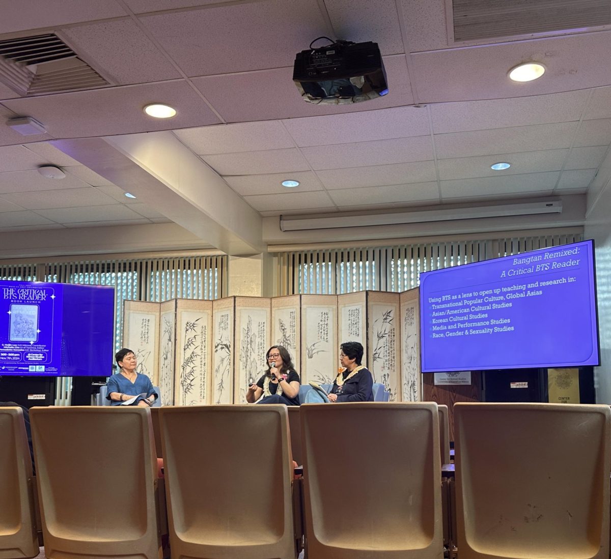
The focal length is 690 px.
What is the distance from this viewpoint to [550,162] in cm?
703

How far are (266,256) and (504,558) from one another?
7.04 meters

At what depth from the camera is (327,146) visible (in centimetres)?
653

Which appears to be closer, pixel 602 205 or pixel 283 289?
pixel 602 205

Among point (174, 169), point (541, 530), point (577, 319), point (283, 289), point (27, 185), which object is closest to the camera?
point (541, 530)

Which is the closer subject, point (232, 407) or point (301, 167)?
point (232, 407)

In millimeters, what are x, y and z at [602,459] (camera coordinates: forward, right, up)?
(2195, 951, -577)

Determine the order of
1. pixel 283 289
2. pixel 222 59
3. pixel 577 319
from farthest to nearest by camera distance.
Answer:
pixel 283 289
pixel 577 319
pixel 222 59

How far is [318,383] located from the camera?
7.82 m

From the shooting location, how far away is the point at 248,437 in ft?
8.32

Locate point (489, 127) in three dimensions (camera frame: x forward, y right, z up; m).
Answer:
(6.12, 1.64, 1.35)

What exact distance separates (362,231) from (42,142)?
4293 mm

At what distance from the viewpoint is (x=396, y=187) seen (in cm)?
782

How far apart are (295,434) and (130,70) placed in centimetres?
219

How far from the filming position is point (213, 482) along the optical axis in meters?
2.58

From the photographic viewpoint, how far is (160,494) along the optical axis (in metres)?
2.72

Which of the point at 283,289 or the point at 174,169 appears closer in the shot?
the point at 174,169

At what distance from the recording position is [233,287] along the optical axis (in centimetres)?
894

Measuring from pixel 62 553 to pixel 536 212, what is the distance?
6803 mm

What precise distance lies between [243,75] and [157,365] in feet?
16.8

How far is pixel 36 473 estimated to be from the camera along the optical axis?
2.75 metres

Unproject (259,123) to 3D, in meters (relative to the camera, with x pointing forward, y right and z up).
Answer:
(5.98, -0.40, 1.36)

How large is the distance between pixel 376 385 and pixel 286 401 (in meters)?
0.95
